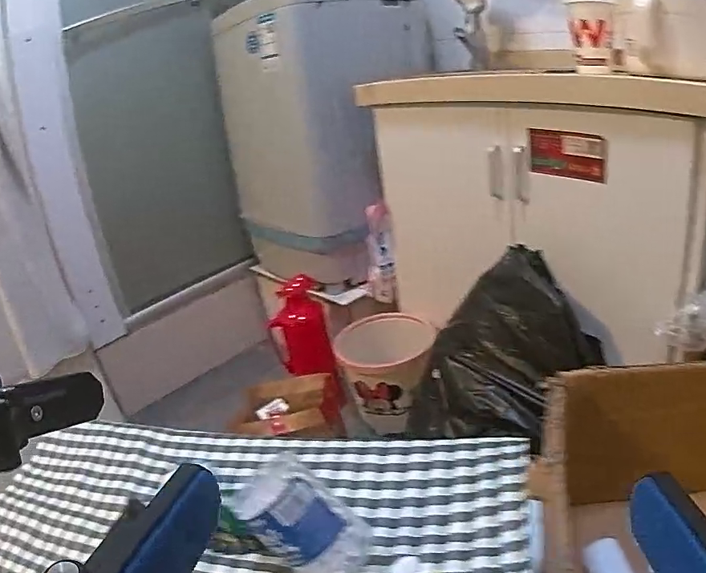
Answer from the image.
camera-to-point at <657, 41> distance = 562 millimeters
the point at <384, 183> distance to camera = 1114 millimeters
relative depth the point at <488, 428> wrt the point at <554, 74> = 142 millimeters
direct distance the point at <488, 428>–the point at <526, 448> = 464 millimeters
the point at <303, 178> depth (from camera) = 1165 millimeters
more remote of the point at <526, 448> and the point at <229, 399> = the point at <229, 399>
